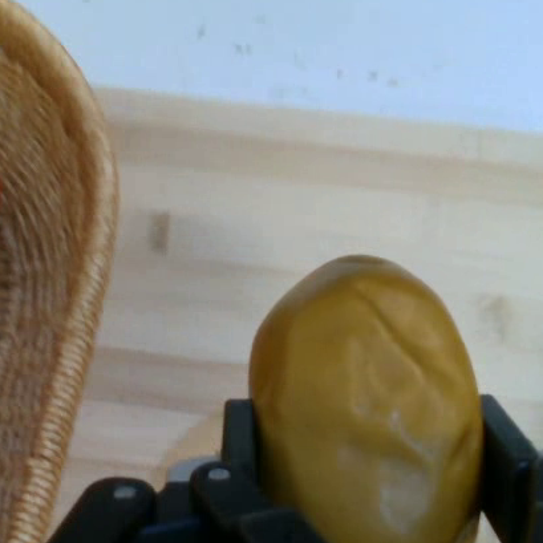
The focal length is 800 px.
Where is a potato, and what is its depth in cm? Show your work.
Pixel: (368, 406)
Edge pixels: (255, 416), (480, 406)
Size in the image = √((480 - 255)² + (416 - 406)²) = 225 px
Real size ≈ 4.6 cm
Depth = focal length × real size / size in the image = 800 × 4.6 / 225 = 16.4 cm
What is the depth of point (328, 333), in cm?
16.5
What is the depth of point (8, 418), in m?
0.32
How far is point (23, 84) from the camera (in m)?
0.34
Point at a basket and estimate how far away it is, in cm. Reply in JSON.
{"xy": [59, 247], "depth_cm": 34.0}
